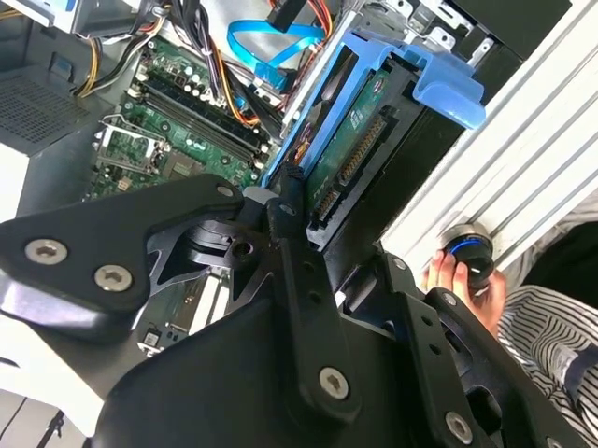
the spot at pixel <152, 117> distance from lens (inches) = 16.1
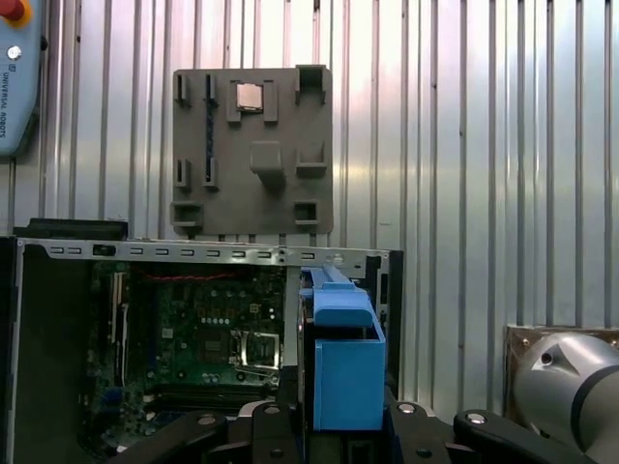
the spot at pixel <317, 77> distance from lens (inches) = 18.8
